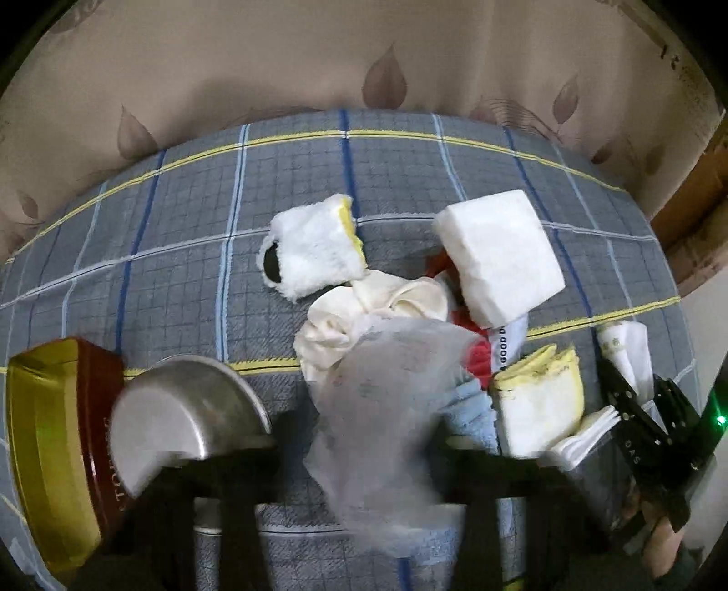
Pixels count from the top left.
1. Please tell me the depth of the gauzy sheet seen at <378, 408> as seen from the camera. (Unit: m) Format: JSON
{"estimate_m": 0.114}
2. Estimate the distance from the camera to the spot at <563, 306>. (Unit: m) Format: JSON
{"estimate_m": 0.200}
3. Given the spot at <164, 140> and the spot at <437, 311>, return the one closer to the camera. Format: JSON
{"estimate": "spot at <437, 311>"}
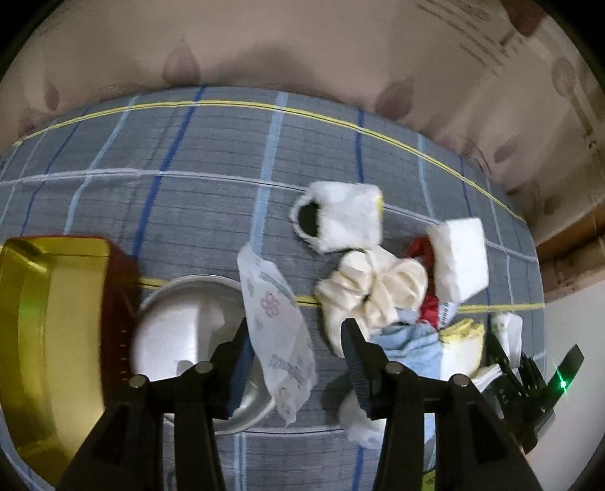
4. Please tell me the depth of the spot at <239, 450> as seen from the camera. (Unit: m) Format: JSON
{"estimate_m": 0.134}
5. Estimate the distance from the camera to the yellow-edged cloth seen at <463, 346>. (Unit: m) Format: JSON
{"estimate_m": 0.177}
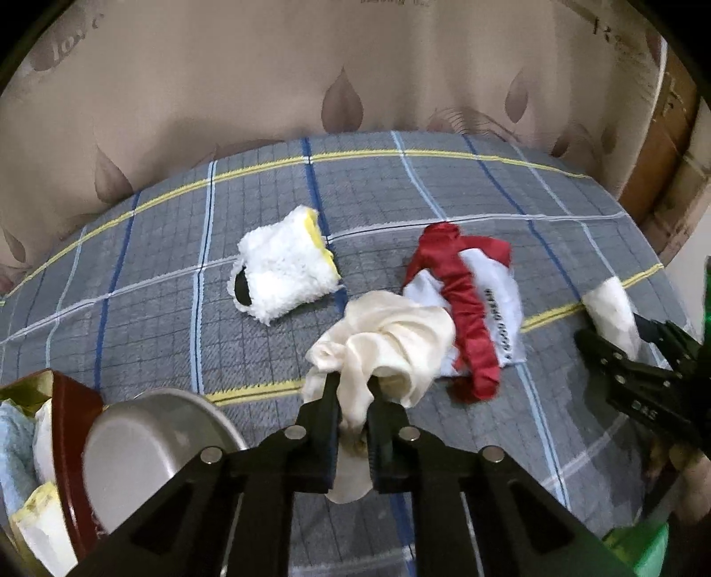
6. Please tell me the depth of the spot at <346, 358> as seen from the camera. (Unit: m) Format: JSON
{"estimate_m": 0.108}
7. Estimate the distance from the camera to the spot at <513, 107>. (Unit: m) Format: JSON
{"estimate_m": 0.269}
